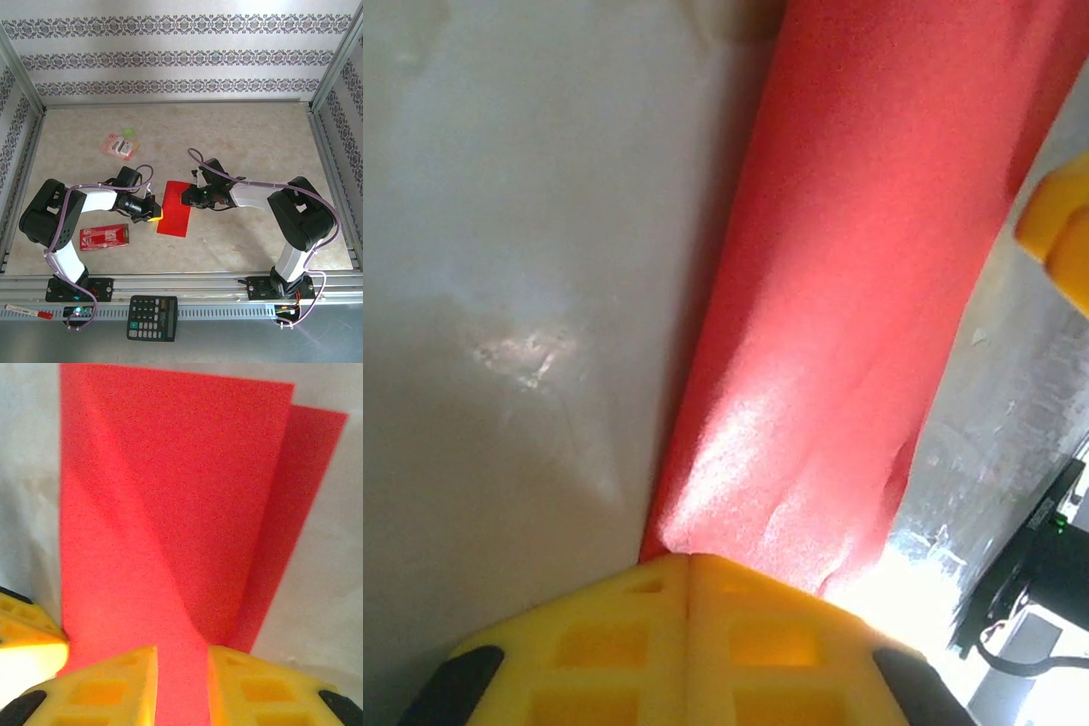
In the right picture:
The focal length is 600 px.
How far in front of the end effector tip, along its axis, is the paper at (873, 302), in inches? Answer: It's 1.2 in.
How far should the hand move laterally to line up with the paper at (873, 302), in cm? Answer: 3.3 cm right to line up with the paper at (873, 302).
